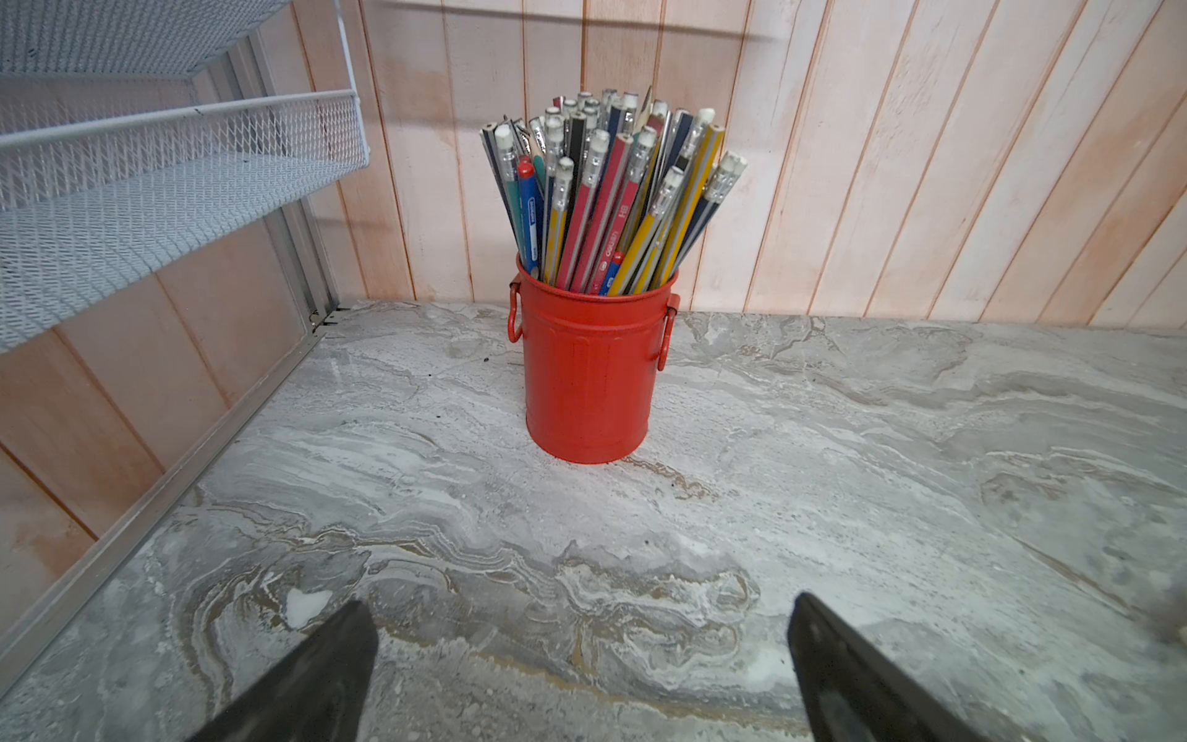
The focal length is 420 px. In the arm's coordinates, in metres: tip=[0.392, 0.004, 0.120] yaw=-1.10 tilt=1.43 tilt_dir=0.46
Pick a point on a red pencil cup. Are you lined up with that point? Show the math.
Red pencil cup: at (595, 341)
Spot straight below the gripper: below the picture
Gap right in the picture ≈ 0.007 m
Gap up in the picture ≈ 0.144 m
Picture right, in the arm's axes = (cos(yaw), sin(yaw)) = (cos(-1.10), sin(-1.10)) = (0.454, -0.891)
Picture up, in the arm's axes = (-sin(yaw), cos(yaw)) = (0.891, 0.454)
Move = gap right * picture right + gap up * picture up = 0.007 * (0.454, -0.891) + 0.144 * (0.891, 0.454) = (0.131, 0.059) m
Target = tip + move = (0.392, 0.004) + (0.131, 0.059) = (0.523, 0.063) m
Length of the move = sqrt(0.131^2 + 0.059^2) = 0.144 m
Lined up (within 0.02 m)? 0.144 >= 0.02, so no
